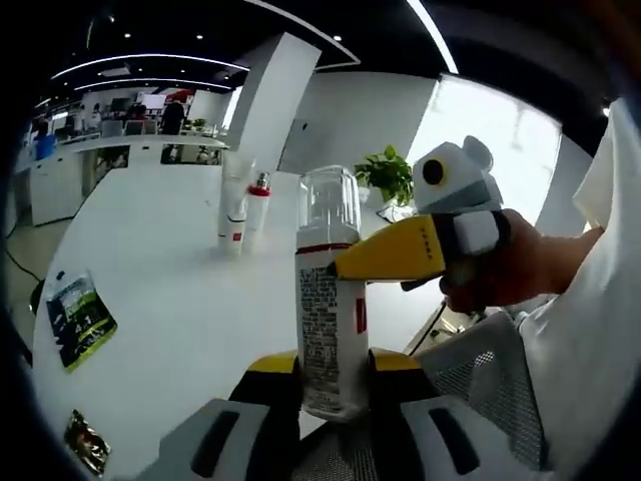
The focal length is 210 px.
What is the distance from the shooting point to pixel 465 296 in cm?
15.5

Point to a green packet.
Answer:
(78, 320)

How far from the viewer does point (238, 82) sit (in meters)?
4.034

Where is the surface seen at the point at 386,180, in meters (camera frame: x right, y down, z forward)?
(0.299, -0.389, 1.072)

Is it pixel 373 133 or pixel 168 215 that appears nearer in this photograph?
pixel 168 215

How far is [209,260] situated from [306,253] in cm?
31.8

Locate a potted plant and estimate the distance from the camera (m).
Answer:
(389, 175), 1.059 m

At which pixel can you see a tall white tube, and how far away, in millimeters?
(233, 211), 319 millimeters

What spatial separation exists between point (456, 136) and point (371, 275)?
2.749m

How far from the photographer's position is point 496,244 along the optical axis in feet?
0.303

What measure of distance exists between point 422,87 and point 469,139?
3043 millimetres

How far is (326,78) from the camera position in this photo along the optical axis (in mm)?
2824

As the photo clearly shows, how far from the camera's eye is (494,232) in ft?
0.299

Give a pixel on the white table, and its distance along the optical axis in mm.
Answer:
(171, 272), 272 mm

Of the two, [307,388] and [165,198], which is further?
[165,198]

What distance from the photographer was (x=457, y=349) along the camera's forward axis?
206 millimetres

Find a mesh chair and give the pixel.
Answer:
[481,371]

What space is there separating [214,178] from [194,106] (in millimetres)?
5684

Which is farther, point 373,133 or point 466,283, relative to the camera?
point 373,133

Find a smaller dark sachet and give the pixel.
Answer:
(86, 441)

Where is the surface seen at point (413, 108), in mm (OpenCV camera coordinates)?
(1085, -1898, 2160)

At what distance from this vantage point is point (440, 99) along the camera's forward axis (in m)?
1.911

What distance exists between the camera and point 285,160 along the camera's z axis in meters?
3.594
